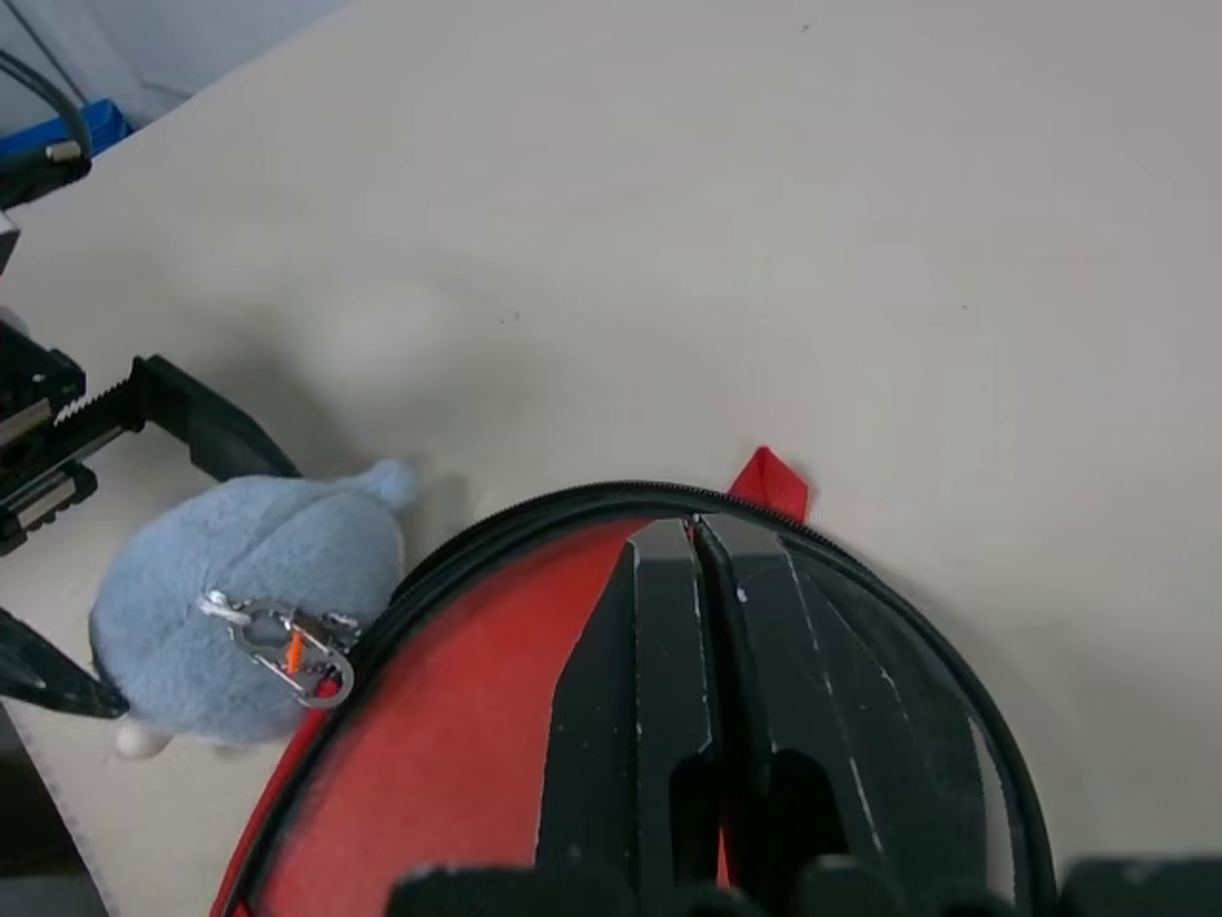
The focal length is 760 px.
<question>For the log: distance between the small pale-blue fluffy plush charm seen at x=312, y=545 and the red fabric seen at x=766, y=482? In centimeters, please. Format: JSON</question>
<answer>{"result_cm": 13}</answer>
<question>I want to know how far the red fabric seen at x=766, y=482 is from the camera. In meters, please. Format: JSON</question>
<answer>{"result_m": 0.23}</answer>
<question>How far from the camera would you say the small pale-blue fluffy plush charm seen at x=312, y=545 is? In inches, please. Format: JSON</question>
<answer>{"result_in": 8}</answer>
